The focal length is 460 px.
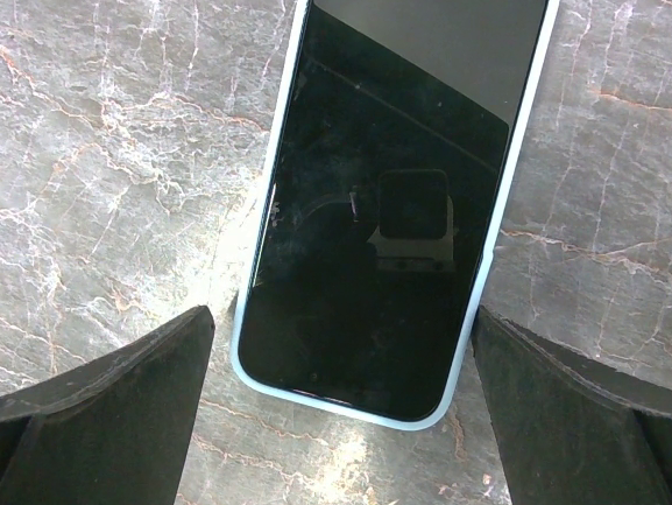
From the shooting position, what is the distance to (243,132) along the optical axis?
158 mm

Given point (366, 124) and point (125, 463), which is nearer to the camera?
point (125, 463)

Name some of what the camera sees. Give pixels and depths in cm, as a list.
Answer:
- phone (396,197): 14.2 cm

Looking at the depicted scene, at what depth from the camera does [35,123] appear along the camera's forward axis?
16.9cm

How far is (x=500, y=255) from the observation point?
0.487 feet

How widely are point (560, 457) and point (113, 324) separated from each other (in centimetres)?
15.4

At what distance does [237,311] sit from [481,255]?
0.084 meters

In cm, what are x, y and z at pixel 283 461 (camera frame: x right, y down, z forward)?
(-1.9, 7.7, 16.7)

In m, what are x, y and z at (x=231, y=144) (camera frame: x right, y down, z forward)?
(-0.036, -0.037, 0.159)

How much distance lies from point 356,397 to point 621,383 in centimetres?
8.6

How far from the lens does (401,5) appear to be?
0.136 m

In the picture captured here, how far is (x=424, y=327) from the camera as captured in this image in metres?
0.145

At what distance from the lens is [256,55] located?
0.506ft

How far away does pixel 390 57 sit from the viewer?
0.138 metres

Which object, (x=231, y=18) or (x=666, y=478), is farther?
(x=231, y=18)

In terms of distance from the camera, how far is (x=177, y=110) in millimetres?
160

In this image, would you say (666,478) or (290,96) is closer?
(666,478)

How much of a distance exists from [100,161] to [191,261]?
0.049 m
